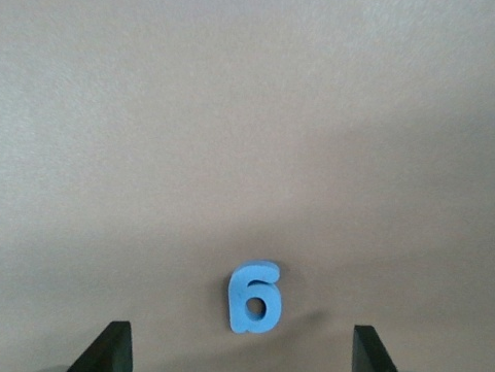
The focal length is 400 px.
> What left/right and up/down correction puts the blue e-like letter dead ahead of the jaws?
0.005 metres right and 0.024 metres up.
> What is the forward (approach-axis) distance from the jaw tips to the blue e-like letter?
About 0.014 metres.
